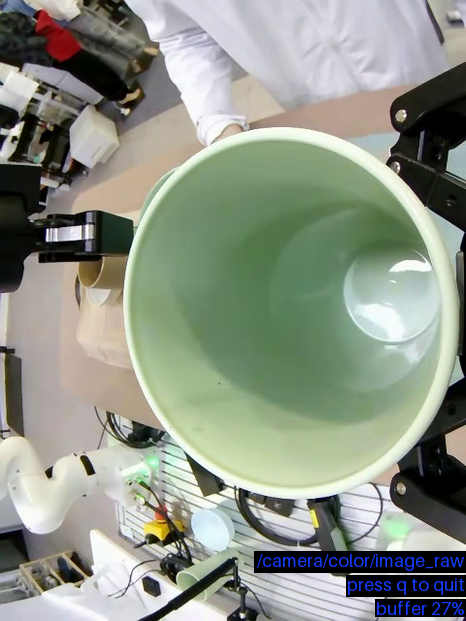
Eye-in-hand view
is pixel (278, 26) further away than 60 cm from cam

No

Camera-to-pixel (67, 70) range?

Roughly 180.3 cm.

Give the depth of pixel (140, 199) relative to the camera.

The depth is 75.8 cm.

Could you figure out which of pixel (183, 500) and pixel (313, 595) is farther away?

Looks like pixel (183, 500).

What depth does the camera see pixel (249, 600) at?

Roughly 67.3 cm.

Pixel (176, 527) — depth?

The depth is 79.5 cm.

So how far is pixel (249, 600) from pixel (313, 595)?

Around 19.3 cm.

